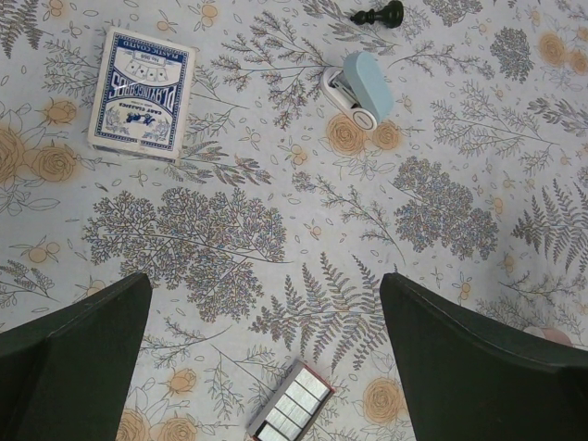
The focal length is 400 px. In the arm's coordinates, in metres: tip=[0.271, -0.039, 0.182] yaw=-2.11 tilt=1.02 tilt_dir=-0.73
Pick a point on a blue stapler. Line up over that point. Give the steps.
Blue stapler: at (354, 87)
Where the gripper would land: (204, 274)
Error right in the picture ≈ 0.112 m
Error up in the picture ≈ 0.153 m
Picture right, in the arm's axes = (cos(yaw), sin(yaw)) = (cos(-2.11), sin(-2.11)) = (-0.513, -0.858)
Picture up, in the arm's axes = (-sin(yaw), cos(yaw)) = (0.858, -0.513)
Move = error right · picture right + error up · picture up = 0.112 · (-0.513, -0.858) + 0.153 · (0.858, -0.513) = (0.074, -0.175) m
Target = tip + move = (0.271, -0.039) + (0.074, -0.175) = (0.345, -0.214) m
Distance to move = √(0.074² + (-0.175)²) = 0.190 m
Already lined up (within 0.02 m)? 0.190 ≥ 0.02, so no
